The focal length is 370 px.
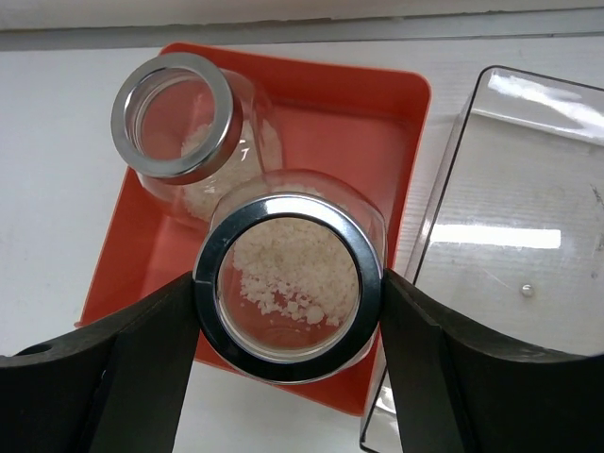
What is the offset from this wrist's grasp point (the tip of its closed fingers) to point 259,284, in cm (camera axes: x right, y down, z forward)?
(-1.1, 0.1, -1.4)

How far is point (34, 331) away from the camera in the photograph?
0.305 m

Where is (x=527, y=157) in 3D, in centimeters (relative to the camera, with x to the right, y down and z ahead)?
(15.8, -5.1, 26.2)

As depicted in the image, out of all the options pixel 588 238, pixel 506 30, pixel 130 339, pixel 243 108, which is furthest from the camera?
pixel 506 30

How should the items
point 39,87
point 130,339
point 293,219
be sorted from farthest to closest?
point 39,87 > point 293,219 > point 130,339

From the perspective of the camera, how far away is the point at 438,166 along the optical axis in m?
0.272

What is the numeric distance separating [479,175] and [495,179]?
0.45 inches

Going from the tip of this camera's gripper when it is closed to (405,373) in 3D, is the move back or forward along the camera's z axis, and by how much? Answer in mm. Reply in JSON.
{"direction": "back", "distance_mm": 42}

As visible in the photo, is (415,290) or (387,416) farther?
(387,416)

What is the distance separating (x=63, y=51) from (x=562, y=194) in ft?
1.419

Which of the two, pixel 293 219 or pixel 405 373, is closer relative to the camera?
pixel 405 373

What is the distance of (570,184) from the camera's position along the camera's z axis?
0.837 feet

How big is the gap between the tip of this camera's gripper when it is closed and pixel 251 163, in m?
0.101

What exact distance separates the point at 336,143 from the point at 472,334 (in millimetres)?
220

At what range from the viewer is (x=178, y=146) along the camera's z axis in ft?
0.655

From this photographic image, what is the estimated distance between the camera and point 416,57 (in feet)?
0.944

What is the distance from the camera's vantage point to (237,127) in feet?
0.645

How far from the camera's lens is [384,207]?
0.889ft

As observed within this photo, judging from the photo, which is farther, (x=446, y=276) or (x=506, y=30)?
(x=506, y=30)

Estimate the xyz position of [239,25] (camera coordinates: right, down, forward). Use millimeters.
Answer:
(-56, -177, 322)

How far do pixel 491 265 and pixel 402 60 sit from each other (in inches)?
6.62

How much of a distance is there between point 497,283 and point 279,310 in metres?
0.185

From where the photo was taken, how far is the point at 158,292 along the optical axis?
0.390ft

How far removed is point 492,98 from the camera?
272 millimetres

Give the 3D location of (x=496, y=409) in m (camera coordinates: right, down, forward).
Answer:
(0.029, 0.027, 0.056)

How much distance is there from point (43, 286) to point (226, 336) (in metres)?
0.262

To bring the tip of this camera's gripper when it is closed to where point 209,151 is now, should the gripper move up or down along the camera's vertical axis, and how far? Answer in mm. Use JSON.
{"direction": "up", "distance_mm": 59}
